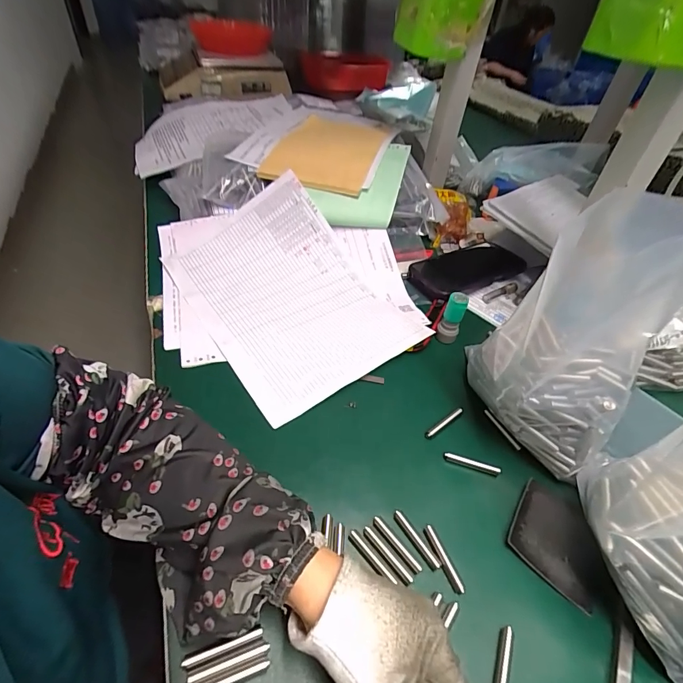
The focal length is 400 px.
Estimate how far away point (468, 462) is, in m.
0.353
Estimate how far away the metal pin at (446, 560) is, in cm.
29.7
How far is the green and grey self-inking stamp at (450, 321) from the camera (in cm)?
44.9
